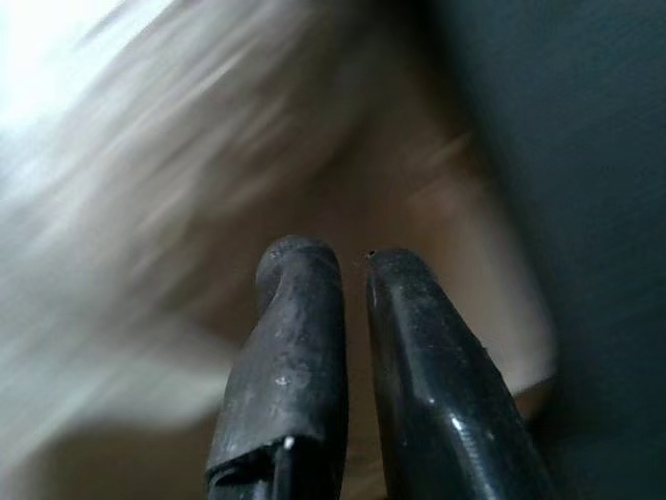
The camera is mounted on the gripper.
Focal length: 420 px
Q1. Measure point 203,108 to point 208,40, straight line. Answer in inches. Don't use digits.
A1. One inch

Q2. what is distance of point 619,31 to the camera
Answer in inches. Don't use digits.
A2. Eight inches

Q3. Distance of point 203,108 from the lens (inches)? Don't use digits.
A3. Five inches

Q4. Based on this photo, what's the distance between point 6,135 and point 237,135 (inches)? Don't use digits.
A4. Three inches

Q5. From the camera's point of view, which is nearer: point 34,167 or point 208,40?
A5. Point 34,167

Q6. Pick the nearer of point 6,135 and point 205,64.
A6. Point 6,135

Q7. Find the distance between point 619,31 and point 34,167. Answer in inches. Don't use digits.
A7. Ten inches

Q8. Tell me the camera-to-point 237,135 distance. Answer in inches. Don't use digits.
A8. Six inches

